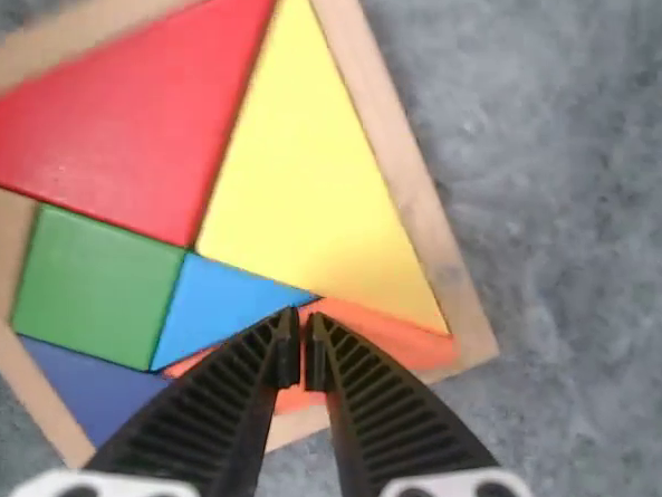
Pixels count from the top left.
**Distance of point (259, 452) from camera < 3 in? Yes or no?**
no

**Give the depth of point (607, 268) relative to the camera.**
That's 13.6 cm.

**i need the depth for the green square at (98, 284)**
It's roughly 12.4 cm from the lens.

